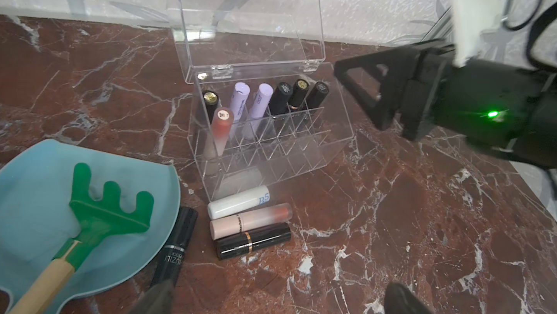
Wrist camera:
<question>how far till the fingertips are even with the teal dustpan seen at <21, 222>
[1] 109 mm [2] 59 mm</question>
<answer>1</answer>
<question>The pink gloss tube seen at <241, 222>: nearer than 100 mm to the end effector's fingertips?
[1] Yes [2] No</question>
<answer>2</answer>
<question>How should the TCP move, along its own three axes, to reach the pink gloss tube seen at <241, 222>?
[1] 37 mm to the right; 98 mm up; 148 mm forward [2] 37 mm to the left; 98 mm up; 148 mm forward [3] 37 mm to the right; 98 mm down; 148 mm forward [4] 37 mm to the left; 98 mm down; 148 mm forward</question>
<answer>4</answer>
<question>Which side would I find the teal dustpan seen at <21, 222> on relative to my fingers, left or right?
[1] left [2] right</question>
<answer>1</answer>
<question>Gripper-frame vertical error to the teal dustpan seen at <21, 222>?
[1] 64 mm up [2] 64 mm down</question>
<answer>2</answer>
